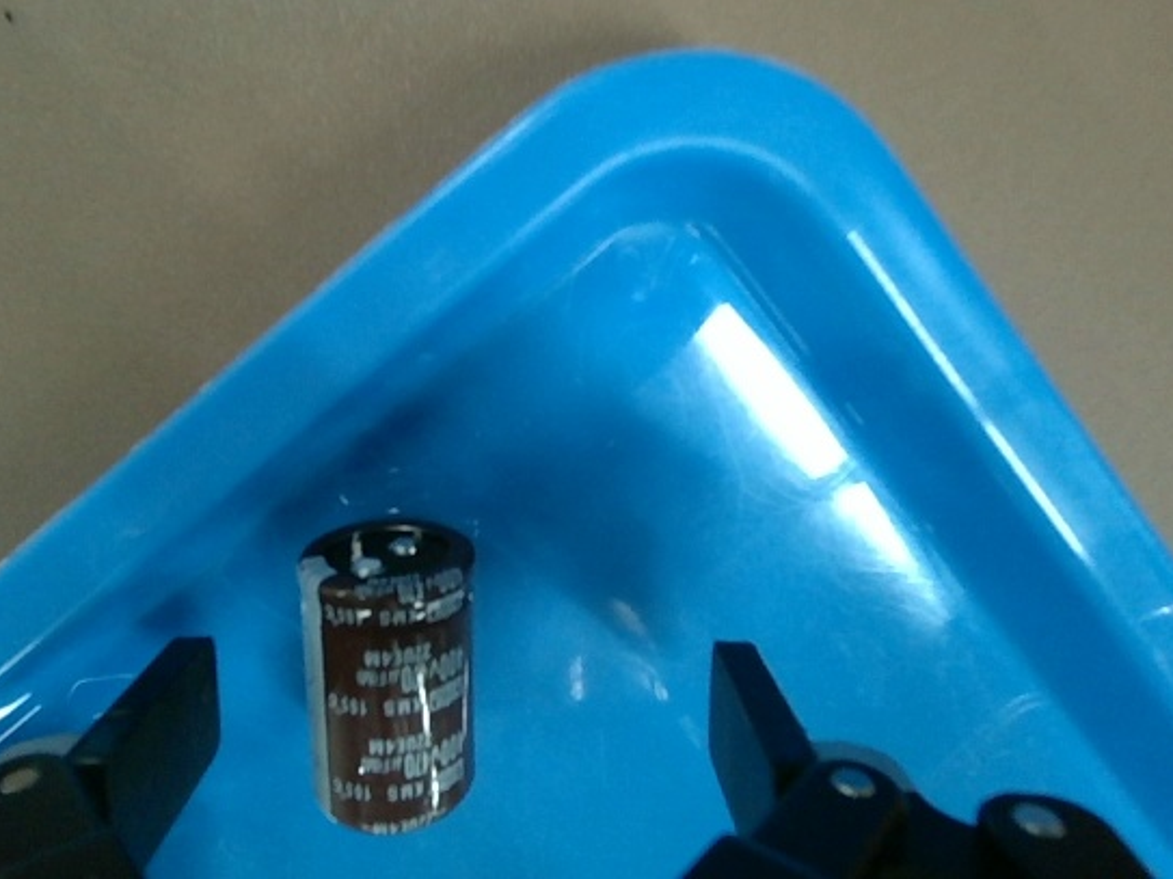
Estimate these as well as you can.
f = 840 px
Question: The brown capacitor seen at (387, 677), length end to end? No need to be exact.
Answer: 2 inches.

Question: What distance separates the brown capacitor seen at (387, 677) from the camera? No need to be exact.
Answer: 5 inches.

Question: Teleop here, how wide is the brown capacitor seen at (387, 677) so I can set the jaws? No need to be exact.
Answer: 1 inch.

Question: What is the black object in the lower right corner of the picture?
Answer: It is one of the gripper's jaws.

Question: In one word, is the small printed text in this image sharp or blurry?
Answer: Blurry

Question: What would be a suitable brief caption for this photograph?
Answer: Gripper above a capacitor in a tray

